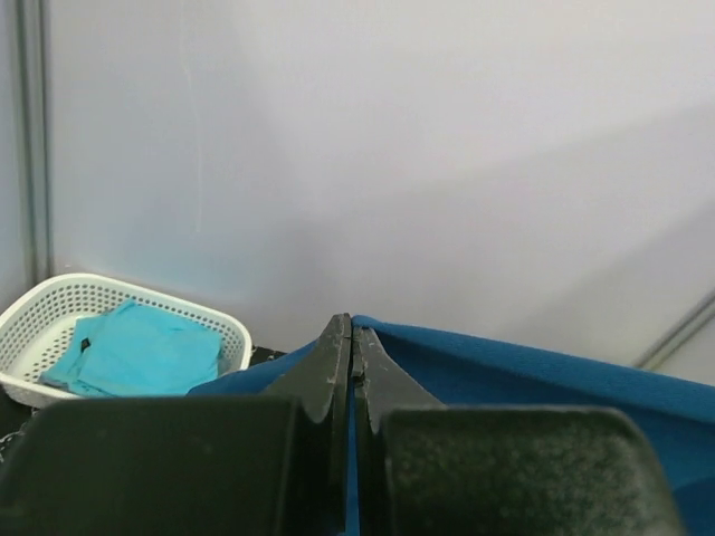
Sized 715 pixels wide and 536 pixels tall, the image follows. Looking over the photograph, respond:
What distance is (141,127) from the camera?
0.610 meters

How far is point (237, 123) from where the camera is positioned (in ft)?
2.010

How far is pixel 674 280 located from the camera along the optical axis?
2.705 ft

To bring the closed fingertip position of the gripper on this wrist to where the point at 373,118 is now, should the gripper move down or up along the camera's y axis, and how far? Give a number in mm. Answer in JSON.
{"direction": "up", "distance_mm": 237}

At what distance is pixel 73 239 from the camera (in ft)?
2.341

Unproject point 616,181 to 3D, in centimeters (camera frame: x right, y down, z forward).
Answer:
(41.5, -14.6, 69.6)

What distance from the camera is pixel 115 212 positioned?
27.05 inches

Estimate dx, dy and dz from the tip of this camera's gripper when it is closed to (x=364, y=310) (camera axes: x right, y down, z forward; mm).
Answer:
(13, 55, 684)

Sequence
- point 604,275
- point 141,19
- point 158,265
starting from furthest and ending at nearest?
point 604,275 → point 158,265 → point 141,19

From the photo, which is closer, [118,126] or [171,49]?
[171,49]

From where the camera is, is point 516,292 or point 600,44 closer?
point 600,44

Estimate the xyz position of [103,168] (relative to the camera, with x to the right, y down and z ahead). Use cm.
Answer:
(-38.0, -15.5, 64.2)

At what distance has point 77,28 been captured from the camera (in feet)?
1.757

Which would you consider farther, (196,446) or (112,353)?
(112,353)

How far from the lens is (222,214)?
698 mm

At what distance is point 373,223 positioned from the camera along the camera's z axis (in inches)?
28.36

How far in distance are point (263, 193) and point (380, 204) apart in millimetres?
186

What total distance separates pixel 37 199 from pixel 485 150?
2.214ft

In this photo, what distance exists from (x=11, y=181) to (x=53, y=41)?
19.3 cm

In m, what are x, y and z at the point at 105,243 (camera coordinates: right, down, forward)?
(-0.424, -0.047, 0.722)

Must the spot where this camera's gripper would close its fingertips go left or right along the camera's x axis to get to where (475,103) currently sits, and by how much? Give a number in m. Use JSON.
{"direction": "right", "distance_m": 0.166}

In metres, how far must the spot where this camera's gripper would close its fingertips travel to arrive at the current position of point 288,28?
0.522

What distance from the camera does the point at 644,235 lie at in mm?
761

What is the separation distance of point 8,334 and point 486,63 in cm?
77.7

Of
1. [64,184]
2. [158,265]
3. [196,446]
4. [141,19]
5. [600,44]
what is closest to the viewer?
[196,446]

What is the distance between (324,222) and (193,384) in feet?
1.074

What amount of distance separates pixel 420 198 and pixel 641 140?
1.133 ft
